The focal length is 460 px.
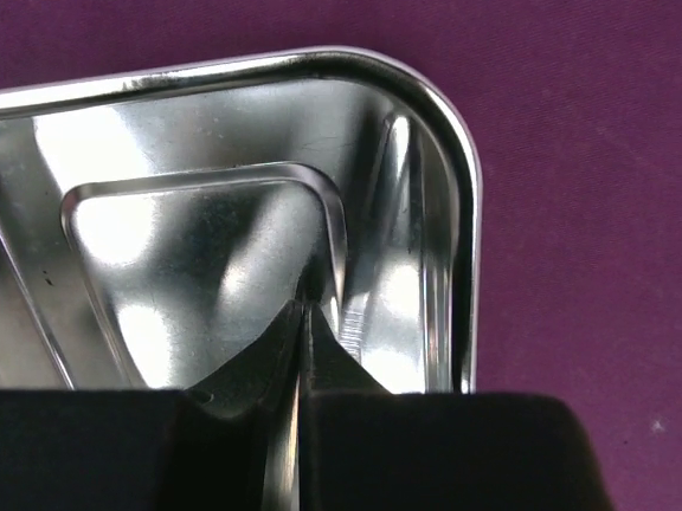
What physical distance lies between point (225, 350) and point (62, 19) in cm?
11.4

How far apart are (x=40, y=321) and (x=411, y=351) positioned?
0.453 feet

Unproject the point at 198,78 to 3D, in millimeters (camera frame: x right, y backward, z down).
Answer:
(-39, -122, -48)

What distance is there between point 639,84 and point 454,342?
90mm

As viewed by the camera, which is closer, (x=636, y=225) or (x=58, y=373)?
(x=636, y=225)

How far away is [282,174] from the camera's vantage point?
5.30 inches

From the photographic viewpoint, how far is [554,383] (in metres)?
0.165

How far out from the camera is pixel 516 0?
112 mm

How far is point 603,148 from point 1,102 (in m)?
0.170

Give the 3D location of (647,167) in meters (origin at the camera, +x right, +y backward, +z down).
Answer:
(0.084, -0.129, -0.024)

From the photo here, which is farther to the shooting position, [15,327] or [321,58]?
[15,327]

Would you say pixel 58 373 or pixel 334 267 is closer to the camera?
pixel 334 267

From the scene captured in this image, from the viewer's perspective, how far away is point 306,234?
0.143 meters

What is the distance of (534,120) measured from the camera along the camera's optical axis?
125 mm

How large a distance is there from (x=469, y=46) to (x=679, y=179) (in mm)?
70

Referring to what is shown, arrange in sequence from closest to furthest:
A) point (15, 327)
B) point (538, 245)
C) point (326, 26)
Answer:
1. point (326, 26)
2. point (538, 245)
3. point (15, 327)

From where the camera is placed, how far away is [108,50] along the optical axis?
4.83 inches

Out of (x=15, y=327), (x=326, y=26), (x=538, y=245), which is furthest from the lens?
(x=15, y=327)

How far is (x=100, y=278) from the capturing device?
0.156m

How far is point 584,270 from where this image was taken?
144 mm

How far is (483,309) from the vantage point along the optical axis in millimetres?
153

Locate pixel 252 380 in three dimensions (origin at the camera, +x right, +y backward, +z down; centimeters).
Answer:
(-1.6, -8.3, 2.3)
